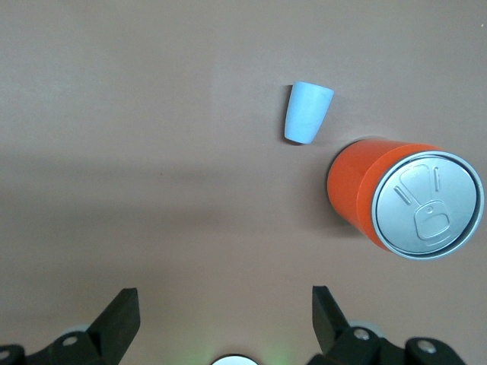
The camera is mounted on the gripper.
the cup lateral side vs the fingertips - Right.
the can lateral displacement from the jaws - Right: 24.7 centimeters.
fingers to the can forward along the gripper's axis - 25.8 centimeters.
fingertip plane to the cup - 39.5 centimeters.
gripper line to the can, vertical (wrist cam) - Up: 0.9 centimeters.
